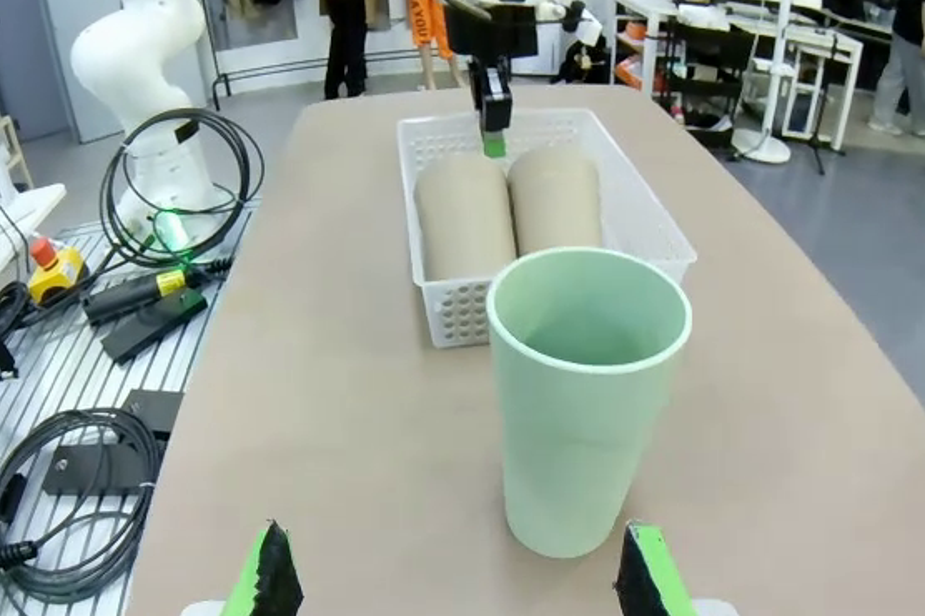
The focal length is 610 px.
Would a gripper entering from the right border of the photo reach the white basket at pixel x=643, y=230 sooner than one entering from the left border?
yes

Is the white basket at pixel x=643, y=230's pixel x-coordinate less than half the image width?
no

